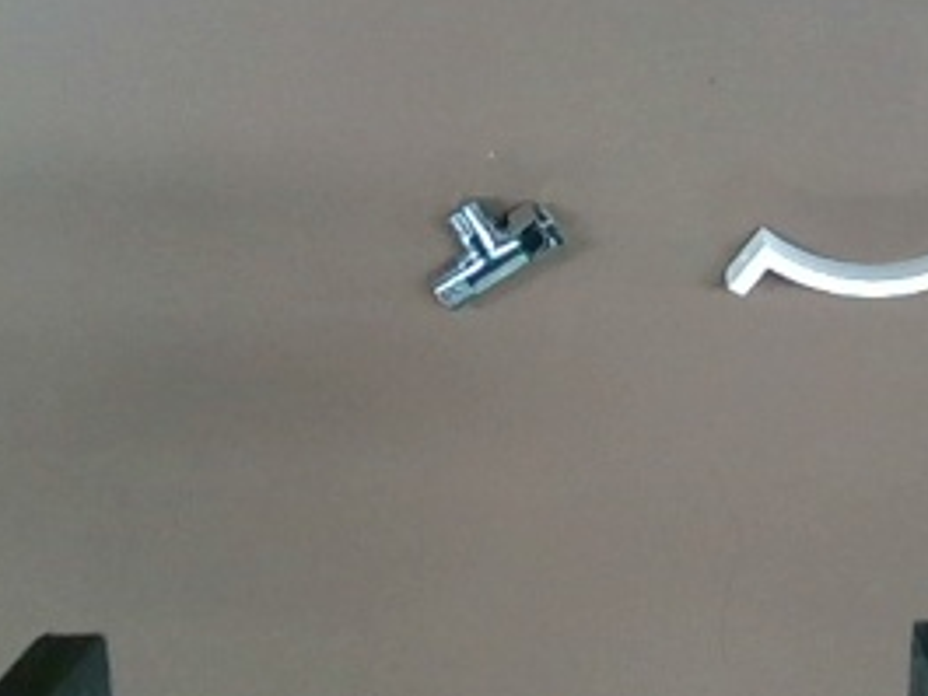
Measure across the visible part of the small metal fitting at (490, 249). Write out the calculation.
Physical size ~ 3.7 cm
Edge pixels: (463, 203), (507, 278)
Apparent size = sqrt((507 - 463)**2 + (278 - 203)**2) = 87 px
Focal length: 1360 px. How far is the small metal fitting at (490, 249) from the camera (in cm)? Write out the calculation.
Distance from the camera = focal length * physical size / apparent size = 1360 * 3.7 / 87 = 57.8 cm
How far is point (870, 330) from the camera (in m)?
0.587
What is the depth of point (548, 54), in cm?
57.6
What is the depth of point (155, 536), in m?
0.619
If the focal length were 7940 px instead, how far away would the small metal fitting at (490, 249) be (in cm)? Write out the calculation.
Distance from the camera = focal length * physical size / apparent size = 7940 * 3.7 / 87 = 337.7 cm
